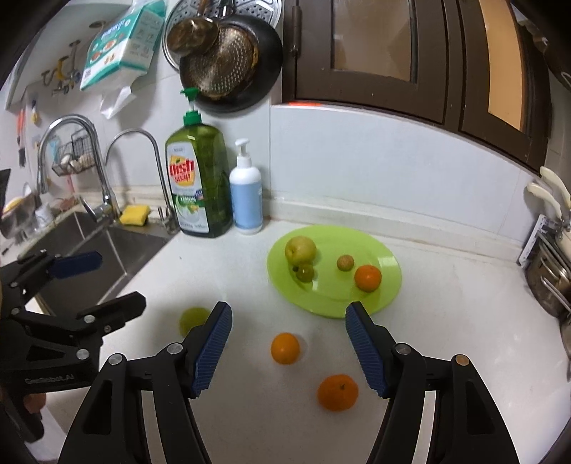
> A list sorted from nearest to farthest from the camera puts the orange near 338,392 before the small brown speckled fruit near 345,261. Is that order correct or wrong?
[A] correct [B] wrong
A
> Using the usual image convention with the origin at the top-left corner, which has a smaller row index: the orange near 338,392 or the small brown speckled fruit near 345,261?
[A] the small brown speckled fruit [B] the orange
A
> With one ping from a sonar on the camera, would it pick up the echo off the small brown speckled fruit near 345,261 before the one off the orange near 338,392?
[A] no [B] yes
A
